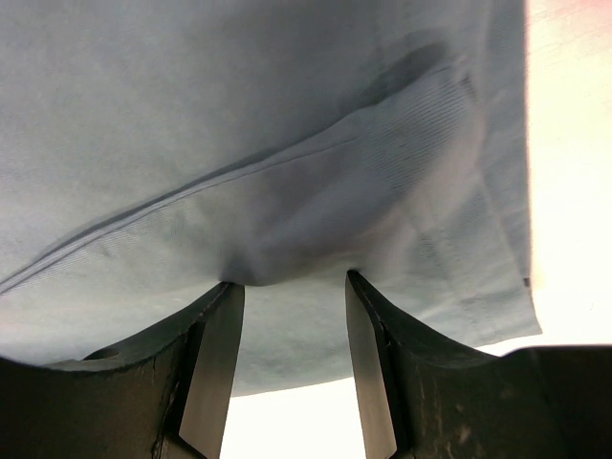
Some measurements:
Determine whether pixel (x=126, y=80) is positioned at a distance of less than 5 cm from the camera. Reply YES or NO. NO
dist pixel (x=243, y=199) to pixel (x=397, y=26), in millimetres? 66 mm
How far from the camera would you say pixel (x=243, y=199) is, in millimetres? Estimated at 123 mm.
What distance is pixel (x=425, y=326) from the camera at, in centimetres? Depth: 9 cm.
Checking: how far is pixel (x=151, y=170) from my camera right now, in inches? 5 in, roughly.
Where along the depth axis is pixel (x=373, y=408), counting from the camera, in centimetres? I'd say 9 cm.
